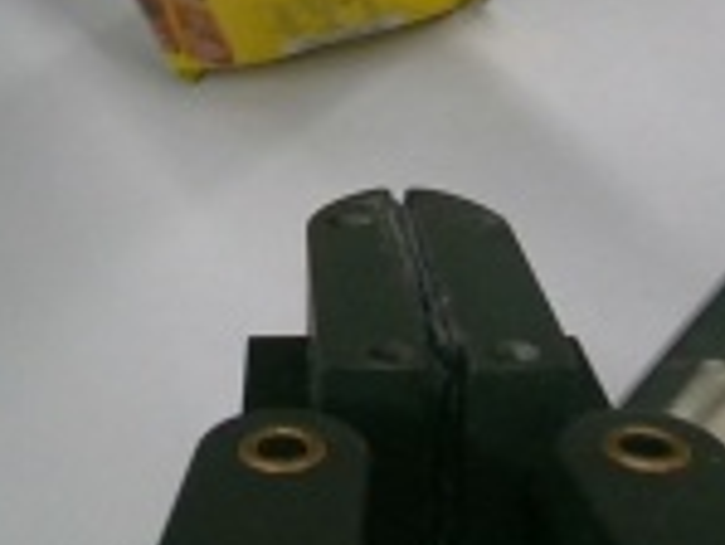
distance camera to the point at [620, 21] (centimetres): 28.9
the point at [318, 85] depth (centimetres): 30.6
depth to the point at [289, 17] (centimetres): 27.4
